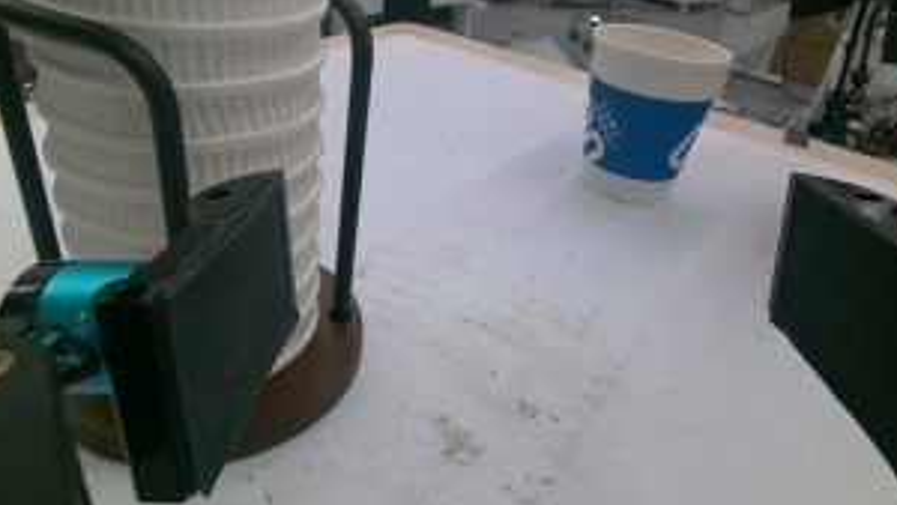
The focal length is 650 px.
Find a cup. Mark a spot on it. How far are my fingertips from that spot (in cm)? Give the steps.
Where the fingertips would meet: at (531, 245), depth ≈ 11.4 cm
Cup: at (659, 70), depth ≈ 34.4 cm
Forward = object depth − fingertip depth = 34.4 − 11.4 = 23.0 cm
Right of the fingertips ≈ 8.7 cm
Down from the fingertips ≈ -7.7 cm
Total distance = √(forward² + right² + down²) = √(23.0² + 8.7² + (-7.7)²) = 25.8 cm
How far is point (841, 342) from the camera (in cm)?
8.6
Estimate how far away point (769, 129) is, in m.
0.557
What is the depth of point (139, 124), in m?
0.158
